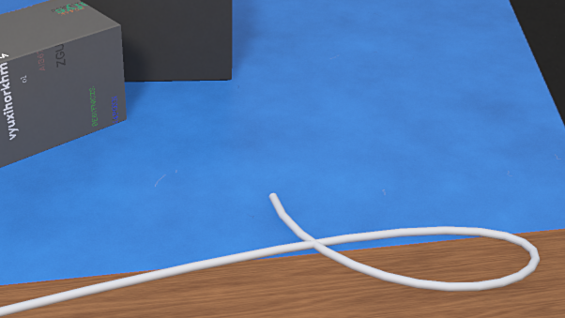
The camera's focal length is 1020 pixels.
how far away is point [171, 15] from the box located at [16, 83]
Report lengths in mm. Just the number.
140
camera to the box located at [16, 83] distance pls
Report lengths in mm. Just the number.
640
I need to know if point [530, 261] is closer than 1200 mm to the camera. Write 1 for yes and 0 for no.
1
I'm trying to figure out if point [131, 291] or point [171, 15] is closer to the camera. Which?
point [131, 291]
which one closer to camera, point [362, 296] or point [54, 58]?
point [362, 296]
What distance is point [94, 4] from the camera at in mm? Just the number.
724
